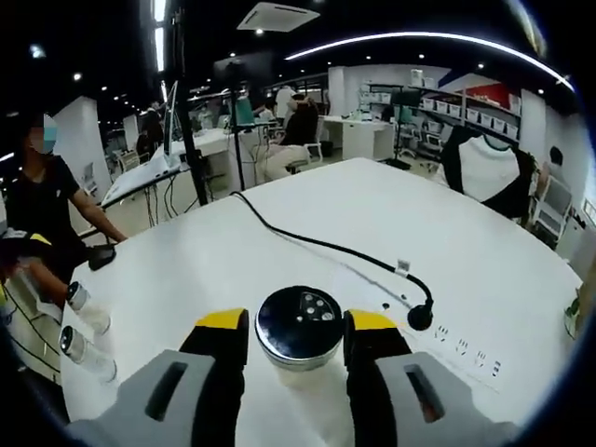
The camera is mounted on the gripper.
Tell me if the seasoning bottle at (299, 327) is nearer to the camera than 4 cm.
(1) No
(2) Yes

1

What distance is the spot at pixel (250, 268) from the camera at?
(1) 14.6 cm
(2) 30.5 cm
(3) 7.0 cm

2

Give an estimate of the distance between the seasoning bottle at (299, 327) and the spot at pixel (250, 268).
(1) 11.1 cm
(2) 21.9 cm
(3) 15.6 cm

2

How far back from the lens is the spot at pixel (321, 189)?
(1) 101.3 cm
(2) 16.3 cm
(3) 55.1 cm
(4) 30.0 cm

3

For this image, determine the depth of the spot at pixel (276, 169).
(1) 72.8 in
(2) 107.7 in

1

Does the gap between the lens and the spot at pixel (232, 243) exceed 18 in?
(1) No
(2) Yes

1

